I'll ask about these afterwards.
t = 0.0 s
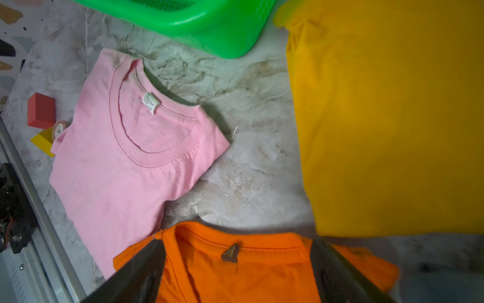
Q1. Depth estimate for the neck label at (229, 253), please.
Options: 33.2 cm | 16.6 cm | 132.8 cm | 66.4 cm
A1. 16.6 cm

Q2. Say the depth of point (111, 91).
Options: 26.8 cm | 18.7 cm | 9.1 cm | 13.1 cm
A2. 26.8 cm

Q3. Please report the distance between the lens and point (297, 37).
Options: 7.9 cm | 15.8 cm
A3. 15.8 cm

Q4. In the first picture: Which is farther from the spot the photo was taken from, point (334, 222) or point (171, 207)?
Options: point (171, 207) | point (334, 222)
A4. point (171, 207)

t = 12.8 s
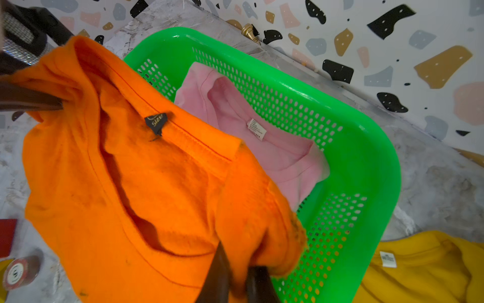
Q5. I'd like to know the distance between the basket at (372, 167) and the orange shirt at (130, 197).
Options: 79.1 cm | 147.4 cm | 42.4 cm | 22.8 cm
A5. 22.8 cm

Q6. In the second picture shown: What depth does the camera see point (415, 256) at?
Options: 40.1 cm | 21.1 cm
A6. 21.1 cm

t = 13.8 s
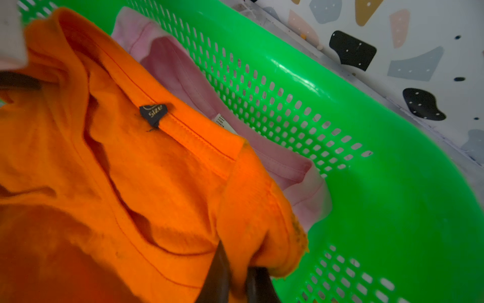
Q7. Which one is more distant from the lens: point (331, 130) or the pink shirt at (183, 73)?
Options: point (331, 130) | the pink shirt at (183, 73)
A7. the pink shirt at (183, 73)

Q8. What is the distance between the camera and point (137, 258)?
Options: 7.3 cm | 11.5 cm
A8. 11.5 cm

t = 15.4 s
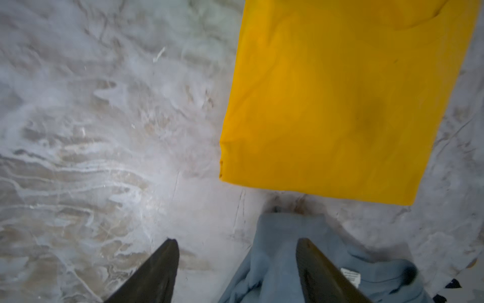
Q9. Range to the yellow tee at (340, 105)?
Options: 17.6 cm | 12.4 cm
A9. 17.6 cm

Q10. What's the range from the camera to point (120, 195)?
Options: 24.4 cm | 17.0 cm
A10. 17.0 cm

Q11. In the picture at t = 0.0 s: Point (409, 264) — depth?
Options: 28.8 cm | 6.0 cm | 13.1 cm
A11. 13.1 cm

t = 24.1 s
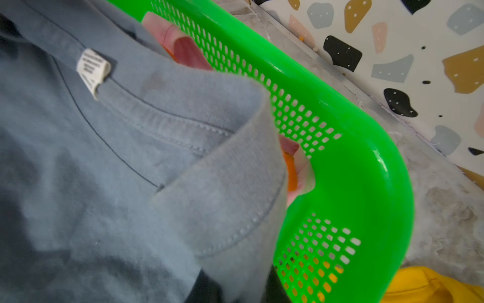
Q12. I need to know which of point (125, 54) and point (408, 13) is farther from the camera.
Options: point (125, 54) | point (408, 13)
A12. point (408, 13)

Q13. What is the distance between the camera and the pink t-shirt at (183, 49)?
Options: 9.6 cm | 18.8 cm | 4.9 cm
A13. 18.8 cm

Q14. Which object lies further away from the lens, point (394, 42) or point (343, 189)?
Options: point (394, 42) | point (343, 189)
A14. point (394, 42)

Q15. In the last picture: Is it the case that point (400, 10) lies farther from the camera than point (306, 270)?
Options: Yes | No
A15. Yes

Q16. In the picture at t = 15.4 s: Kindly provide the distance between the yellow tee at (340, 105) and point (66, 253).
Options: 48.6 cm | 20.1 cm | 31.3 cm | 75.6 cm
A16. 31.3 cm

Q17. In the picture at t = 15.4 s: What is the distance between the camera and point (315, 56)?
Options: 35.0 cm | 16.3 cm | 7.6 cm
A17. 16.3 cm

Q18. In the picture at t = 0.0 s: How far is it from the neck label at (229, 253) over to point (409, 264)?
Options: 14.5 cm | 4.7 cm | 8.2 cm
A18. 14.5 cm

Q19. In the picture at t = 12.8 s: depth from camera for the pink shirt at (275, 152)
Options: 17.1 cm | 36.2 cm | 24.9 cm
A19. 24.9 cm

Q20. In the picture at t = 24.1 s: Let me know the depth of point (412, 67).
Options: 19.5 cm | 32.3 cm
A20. 19.5 cm

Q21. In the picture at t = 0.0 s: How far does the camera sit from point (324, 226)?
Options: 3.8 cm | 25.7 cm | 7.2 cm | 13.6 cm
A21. 13.6 cm

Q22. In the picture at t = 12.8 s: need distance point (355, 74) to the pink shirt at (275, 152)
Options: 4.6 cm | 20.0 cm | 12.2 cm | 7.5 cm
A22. 20.0 cm

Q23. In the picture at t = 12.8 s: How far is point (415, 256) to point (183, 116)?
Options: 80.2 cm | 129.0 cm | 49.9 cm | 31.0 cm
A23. 31.0 cm

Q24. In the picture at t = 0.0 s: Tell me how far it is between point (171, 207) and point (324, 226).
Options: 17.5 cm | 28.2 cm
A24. 17.5 cm

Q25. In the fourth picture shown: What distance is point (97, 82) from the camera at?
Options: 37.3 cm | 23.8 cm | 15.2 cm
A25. 15.2 cm

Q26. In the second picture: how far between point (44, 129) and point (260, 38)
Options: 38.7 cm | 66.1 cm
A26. 38.7 cm

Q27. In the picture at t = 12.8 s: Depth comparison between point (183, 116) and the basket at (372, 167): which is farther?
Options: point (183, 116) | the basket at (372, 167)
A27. the basket at (372, 167)

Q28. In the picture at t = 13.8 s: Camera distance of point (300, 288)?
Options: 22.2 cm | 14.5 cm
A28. 14.5 cm

